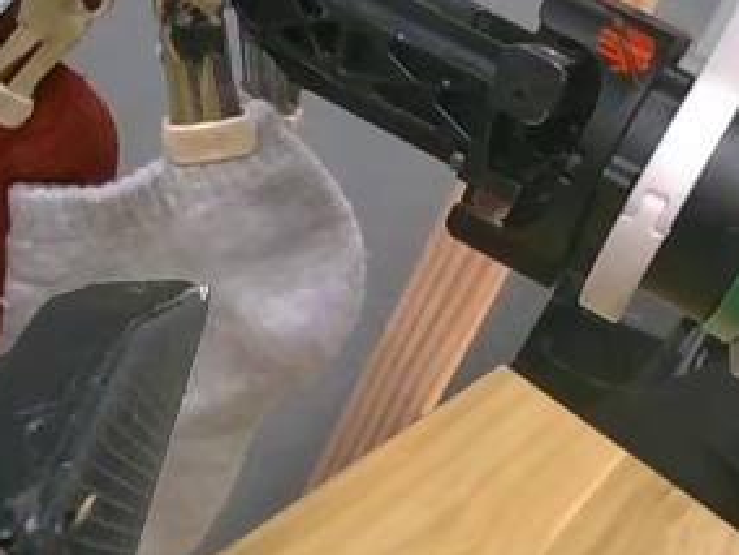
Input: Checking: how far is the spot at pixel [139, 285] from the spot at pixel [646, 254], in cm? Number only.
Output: 12.1
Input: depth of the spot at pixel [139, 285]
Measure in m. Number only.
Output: 0.094
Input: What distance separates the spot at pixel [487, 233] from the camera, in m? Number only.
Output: 0.198
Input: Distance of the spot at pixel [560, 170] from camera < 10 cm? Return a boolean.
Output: False
